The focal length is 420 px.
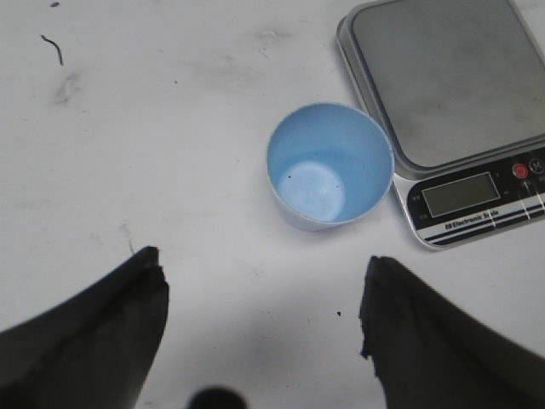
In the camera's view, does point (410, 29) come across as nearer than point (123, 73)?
Yes

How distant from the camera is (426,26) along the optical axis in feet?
1.063

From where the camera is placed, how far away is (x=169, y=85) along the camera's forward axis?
34.3 cm

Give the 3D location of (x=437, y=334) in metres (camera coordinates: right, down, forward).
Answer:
(0.031, 0.029, 0.081)

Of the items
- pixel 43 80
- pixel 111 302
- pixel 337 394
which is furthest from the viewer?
pixel 43 80

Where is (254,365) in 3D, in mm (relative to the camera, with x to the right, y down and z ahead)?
(-13, 122, 285)

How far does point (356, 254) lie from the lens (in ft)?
1.019

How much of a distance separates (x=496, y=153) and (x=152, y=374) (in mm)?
284

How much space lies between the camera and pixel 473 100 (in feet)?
1.012

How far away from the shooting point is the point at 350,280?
304mm

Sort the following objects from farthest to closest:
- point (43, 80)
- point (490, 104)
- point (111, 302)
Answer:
point (43, 80), point (490, 104), point (111, 302)

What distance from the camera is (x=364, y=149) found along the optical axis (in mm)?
276

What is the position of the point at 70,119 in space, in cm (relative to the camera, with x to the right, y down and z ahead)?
(-15.9, -5.2, 33.0)

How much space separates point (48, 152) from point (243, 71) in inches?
6.48

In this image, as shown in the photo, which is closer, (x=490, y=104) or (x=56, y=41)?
(x=490, y=104)

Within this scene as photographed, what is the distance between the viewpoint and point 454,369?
0.074 metres

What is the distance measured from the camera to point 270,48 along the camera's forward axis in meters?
0.358

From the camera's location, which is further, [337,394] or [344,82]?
[344,82]

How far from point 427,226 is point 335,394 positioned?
0.430 ft

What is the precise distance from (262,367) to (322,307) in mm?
57

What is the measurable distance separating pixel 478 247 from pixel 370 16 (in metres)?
0.194

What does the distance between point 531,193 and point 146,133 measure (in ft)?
0.962

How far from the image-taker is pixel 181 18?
1.191ft
